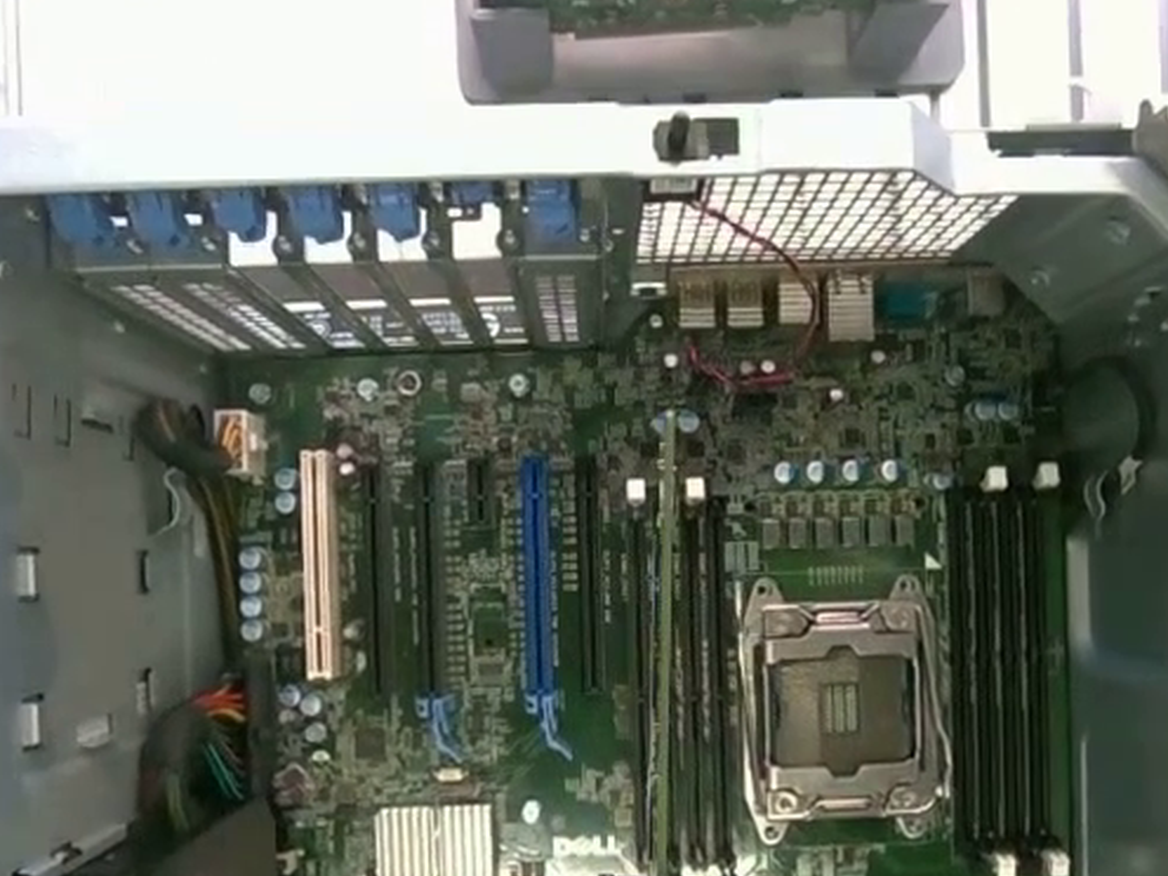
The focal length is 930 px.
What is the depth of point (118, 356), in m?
0.287
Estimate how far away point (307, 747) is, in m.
0.359
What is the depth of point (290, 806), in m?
0.356
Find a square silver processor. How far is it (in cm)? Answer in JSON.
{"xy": [841, 719], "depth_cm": 36.1}
